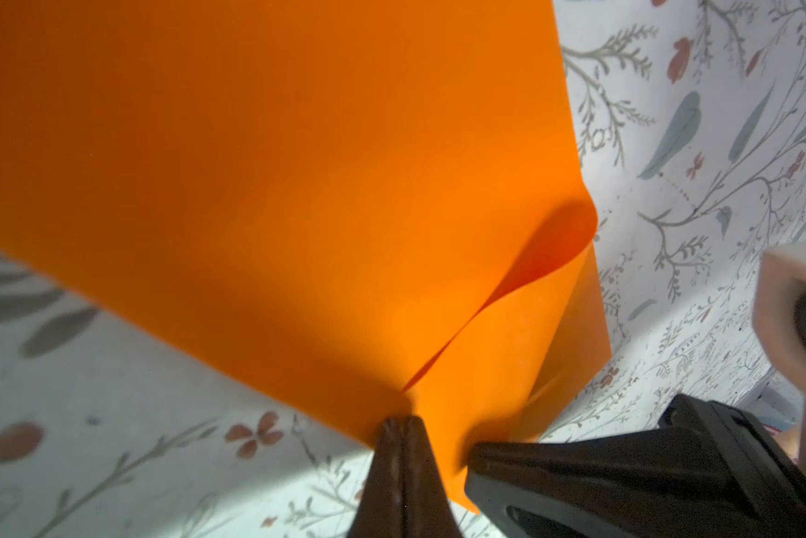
How does the arm need to move the fingertips, in the gripper frame, to reach the orange paper sheet @ x=288, y=166?
[A] 2.0 cm to the left, 7.6 cm up, 0.4 cm back
[B] 2.0 cm to the right, 7.6 cm up, 0.4 cm back
[C] 2.0 cm to the left, 7.6 cm down, 0.4 cm back
[D] 2.0 cm to the right, 7.6 cm down, 0.4 cm back
Answer: [A] 2.0 cm to the left, 7.6 cm up, 0.4 cm back
